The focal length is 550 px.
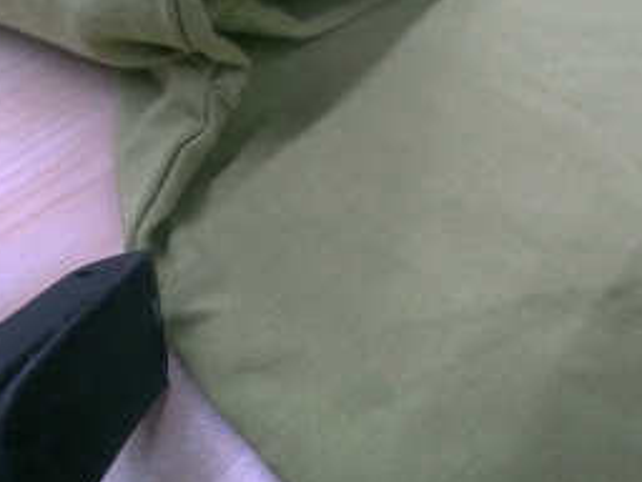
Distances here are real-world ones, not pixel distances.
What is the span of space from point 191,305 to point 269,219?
2.0 centimetres

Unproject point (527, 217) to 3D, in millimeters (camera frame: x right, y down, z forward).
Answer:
(42, -5, 108)

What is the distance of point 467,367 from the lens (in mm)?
96

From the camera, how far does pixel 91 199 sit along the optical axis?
0.12 metres

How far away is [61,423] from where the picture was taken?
65mm

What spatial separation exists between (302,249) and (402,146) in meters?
0.04

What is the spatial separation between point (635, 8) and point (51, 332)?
147 mm

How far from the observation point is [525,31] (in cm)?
13.0

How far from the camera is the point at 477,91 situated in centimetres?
12.2

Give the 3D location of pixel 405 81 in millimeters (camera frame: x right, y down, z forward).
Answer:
(20, -37, 125)

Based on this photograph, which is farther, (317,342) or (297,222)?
(297,222)

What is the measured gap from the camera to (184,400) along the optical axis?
93mm

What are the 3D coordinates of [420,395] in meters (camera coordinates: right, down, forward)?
(0.017, 0.027, 0.093)

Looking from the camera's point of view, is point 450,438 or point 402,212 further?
point 402,212

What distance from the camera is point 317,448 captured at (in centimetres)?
9.1

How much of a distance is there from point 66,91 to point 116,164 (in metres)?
0.03

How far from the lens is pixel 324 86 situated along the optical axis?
0.414 ft

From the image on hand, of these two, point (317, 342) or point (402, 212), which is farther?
point (402, 212)

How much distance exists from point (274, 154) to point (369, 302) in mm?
40

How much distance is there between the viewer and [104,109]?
0.13m

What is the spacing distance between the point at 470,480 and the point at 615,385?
0.102 feet
